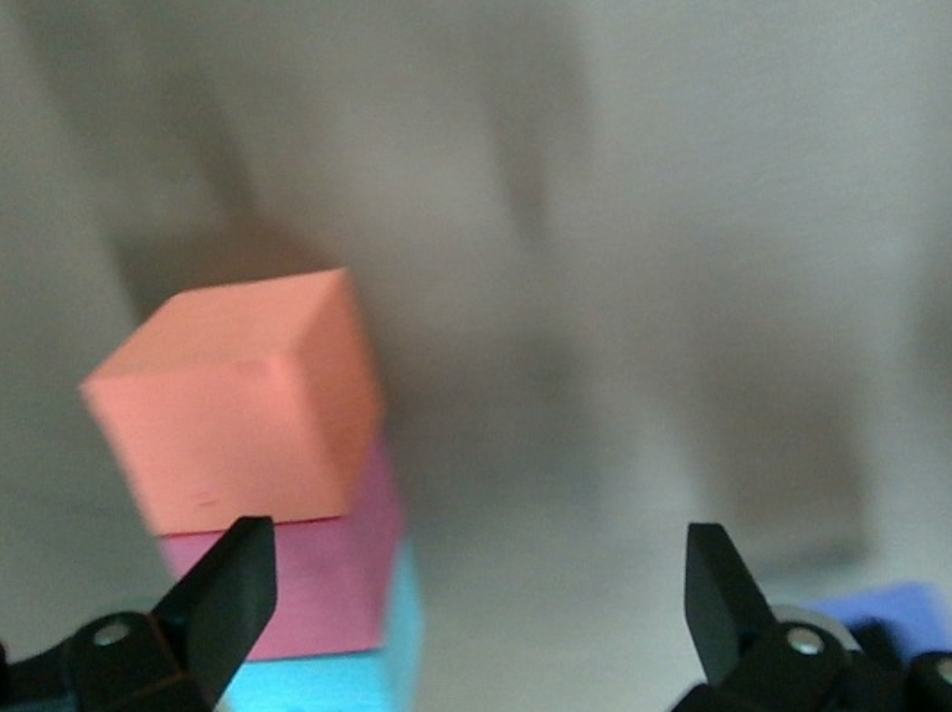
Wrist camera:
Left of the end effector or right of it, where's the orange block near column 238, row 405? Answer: Left
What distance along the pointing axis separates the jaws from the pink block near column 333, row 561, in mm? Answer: 61 mm
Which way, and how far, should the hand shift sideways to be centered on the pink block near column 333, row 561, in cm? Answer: Left: 5 cm
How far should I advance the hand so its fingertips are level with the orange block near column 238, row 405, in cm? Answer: 3 cm
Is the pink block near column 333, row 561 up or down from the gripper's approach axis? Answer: Down
